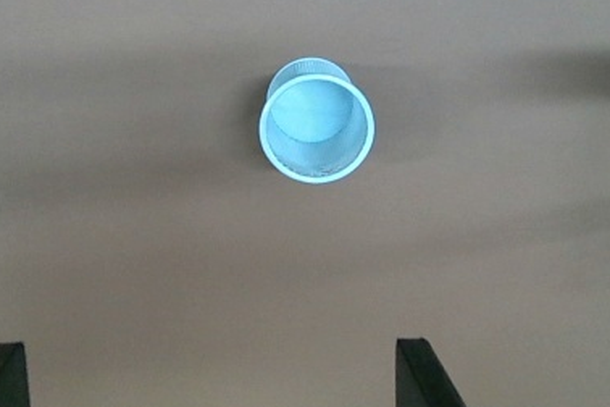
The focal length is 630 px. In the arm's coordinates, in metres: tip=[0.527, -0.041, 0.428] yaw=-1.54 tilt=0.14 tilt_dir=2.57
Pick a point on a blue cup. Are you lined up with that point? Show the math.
Blue cup: pixel (317, 125)
Going straight down, the gripper lands at: (270, 100)
Gap right in the image: about 0.040 m
Gap up in the image: about -0.039 m
Image right, in the arm's axes = (cos(yaw), sin(yaw)) = (cos(-1.54), sin(-1.54)) = (0.031, -1.000)
Image up, in the arm's axes = (-sin(yaw), cos(yaw)) = (1.000, 0.031)
Move = gap right * image right + gap up * image up = 0.040 * (0.031, -1.000) + (-0.039) * (1.000, 0.031) = (-0.038, -0.041) m
Goal = tip + move = (0.527, -0.041) + (-0.038, -0.041) = (0.489, -0.082) m
Length of the move = sqrt((-0.038)^2 + (-0.041)^2) = 0.056 m
Lined up (within 0.02 m)? 0.056 >= 0.02, so no
